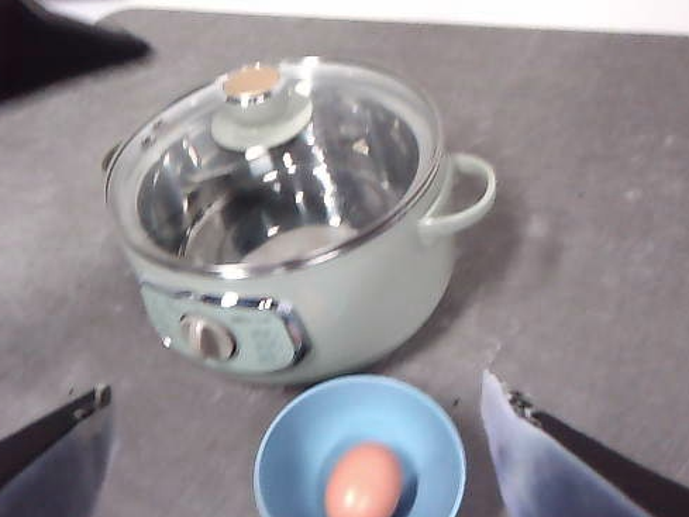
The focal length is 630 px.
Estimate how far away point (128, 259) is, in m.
0.423
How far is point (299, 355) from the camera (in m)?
0.406
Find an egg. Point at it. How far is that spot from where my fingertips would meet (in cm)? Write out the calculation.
Where the fingertips would meet: at (303, 402), depth ≈ 13.4 cm
Egg: at (362, 490), depth ≈ 36.7 cm
Ahead = object depth - fingertip depth = 36.7 - 13.4 = 23.3 cm
Right of the fingertips ≈ 3.4 cm
Down from the fingertips ≈ 9.6 cm
Total distance = √(ahead² + right² + down²) = √(23.3² + 3.4² + 9.6²) = 25.4 cm
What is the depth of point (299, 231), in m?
0.543
